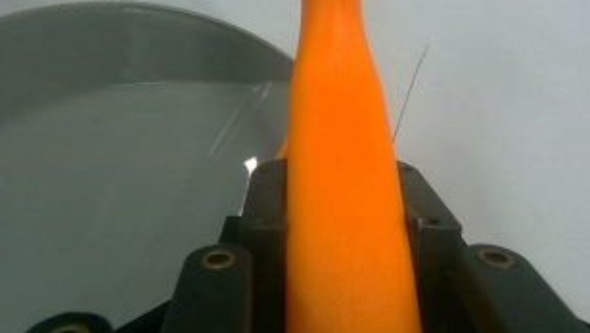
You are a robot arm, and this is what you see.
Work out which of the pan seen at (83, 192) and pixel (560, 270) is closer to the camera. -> pixel (560, 270)
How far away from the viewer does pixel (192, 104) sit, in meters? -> 0.179 meters
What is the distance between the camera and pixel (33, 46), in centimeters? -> 16.4 centimeters
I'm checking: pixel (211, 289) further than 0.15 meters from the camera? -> no
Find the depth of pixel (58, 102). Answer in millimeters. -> 181 millimeters
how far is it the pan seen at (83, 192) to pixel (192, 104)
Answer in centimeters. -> 5.6 centimeters
